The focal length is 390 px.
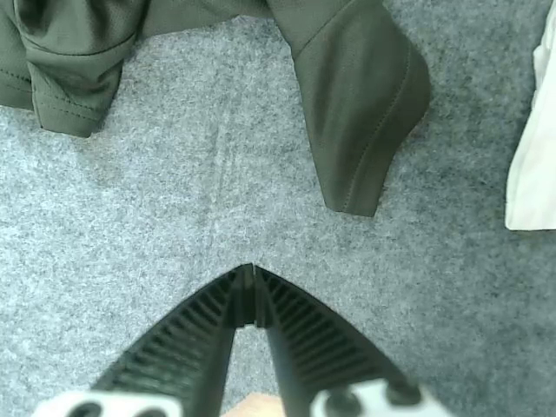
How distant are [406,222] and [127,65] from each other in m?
0.185

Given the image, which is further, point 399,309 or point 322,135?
point 399,309

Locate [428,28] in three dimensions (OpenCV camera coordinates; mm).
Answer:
(83, -99, 214)

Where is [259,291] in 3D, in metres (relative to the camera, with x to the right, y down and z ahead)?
(-0.005, 0.026, 0.122)

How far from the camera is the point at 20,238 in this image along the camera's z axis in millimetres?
244

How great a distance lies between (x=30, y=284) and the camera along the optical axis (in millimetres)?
248

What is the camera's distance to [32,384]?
25.8 cm

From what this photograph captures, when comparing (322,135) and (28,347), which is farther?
(28,347)

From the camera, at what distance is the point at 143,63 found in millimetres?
225

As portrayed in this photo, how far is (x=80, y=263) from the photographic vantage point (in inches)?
9.63

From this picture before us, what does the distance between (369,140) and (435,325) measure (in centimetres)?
12.0

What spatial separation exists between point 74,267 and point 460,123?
9.64 inches

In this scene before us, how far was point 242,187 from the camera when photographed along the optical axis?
0.760 feet

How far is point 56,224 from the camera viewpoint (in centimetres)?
24.2

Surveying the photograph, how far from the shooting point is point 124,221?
9.41 inches

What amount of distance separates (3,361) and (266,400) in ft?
0.574

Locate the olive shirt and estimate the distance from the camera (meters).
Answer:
(355, 105), 0.201 meters

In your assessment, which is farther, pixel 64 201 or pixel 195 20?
pixel 64 201
